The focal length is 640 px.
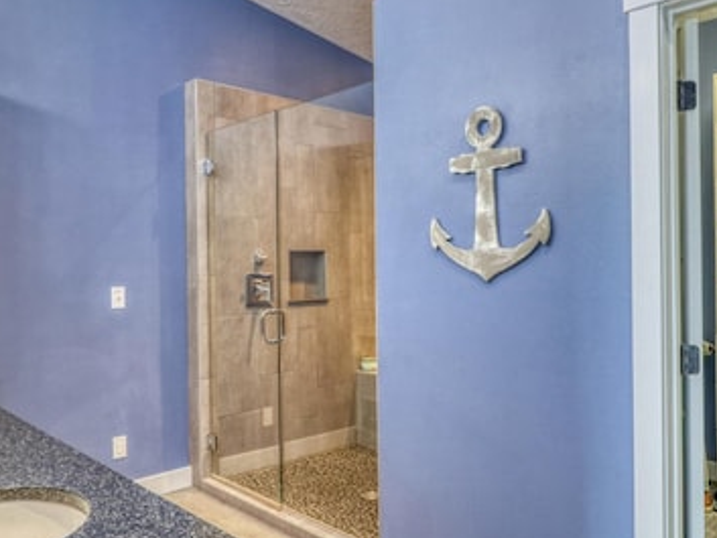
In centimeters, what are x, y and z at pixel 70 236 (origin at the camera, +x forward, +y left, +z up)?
(341, 145, 17)

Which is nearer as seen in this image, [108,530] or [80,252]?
[108,530]

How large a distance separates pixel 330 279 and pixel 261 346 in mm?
583

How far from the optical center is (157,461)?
3696 mm

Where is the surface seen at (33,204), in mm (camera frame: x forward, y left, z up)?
(3305, 1582, 326)

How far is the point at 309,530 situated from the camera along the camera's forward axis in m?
2.94

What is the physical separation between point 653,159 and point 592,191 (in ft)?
0.68

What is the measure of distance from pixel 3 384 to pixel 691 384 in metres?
3.01

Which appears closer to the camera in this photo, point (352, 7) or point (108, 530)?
point (108, 530)

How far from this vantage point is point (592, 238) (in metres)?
1.83

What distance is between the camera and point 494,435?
83.1 inches

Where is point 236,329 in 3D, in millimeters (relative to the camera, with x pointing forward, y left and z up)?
(3696, 673, -338)

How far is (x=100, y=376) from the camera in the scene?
3.52 metres

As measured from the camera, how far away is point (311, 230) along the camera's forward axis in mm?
3835

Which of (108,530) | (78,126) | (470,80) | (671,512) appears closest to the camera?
(108,530)

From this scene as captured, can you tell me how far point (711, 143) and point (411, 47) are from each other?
1.99m

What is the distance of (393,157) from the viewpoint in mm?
2450

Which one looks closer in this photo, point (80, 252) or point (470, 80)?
point (470, 80)

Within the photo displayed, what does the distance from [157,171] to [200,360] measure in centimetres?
109

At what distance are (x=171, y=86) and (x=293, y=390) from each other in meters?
1.88

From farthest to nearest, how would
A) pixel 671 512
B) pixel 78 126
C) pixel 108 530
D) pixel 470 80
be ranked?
pixel 78 126 → pixel 470 80 → pixel 671 512 → pixel 108 530

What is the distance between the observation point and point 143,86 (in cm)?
365

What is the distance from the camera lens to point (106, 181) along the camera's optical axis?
353 cm
